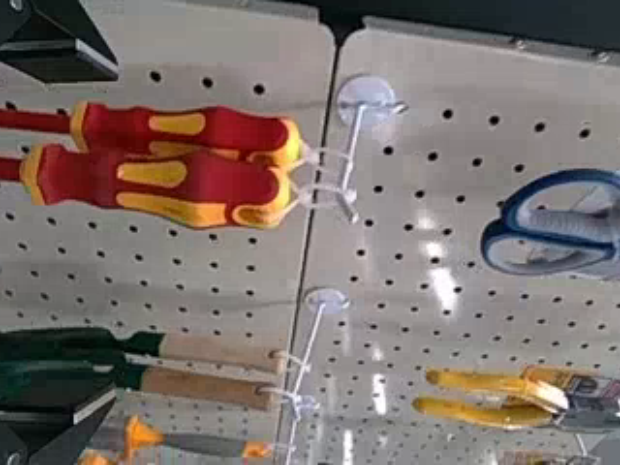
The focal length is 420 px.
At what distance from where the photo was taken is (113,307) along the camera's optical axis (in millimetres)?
368

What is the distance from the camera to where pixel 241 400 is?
0.940 ft

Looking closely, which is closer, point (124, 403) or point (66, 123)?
point (66, 123)

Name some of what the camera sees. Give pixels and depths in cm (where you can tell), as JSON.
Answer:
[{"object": "red-and-yellow screwdriver", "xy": [154, 183], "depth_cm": 16.0}, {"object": "white hook", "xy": [355, 144]}, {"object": "pegboard", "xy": [148, 262], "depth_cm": 33.2}]

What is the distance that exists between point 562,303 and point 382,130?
0.23m

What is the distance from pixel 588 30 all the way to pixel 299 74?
17.2 centimetres

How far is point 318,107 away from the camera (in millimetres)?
247

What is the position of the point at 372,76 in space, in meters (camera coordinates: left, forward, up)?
(-0.035, 0.234, 0.088)

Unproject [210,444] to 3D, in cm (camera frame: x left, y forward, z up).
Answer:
(9.9, 41.9, -21.2)

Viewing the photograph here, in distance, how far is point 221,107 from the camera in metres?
0.18

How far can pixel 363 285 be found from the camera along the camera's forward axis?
0.35m

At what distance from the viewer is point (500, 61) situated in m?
0.23

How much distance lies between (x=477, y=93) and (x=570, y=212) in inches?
3.56

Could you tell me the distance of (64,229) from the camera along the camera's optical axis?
312mm

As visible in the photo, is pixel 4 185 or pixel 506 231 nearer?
pixel 506 231

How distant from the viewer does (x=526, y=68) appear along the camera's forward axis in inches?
9.11

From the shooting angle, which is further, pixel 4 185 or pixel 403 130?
pixel 4 185

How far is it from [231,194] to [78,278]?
9.78 inches
